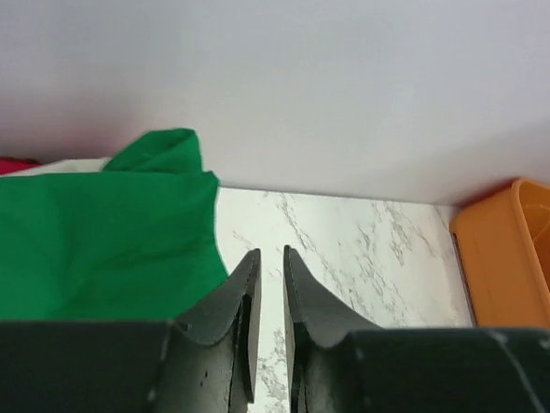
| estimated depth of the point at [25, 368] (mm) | 32 |
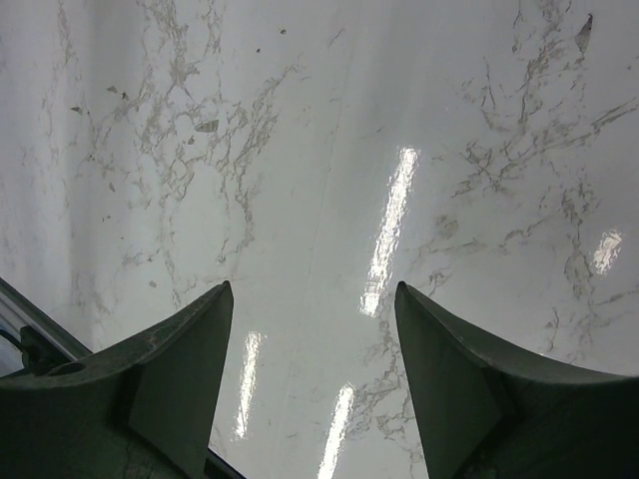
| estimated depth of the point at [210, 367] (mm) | 118 |
